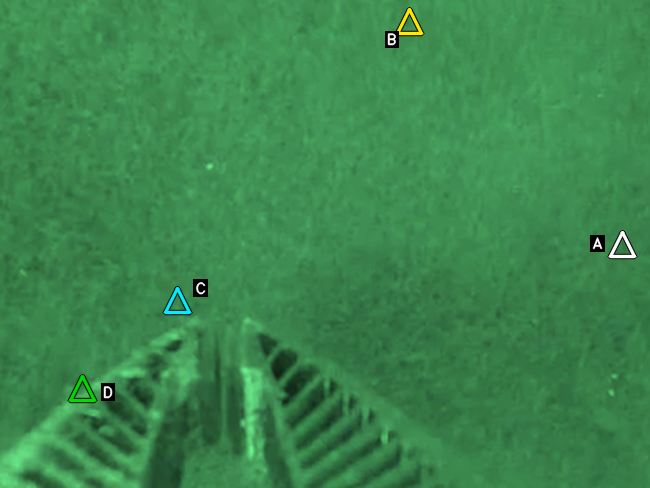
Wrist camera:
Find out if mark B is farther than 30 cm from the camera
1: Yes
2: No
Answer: 2
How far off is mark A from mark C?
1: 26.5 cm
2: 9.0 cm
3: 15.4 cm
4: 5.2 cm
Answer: 2
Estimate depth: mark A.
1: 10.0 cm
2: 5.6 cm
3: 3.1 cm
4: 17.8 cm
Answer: 4
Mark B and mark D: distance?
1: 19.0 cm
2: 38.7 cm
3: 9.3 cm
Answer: 3
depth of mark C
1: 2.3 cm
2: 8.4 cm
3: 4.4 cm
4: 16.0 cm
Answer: 4
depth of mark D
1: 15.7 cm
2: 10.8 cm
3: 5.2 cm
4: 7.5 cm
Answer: 1
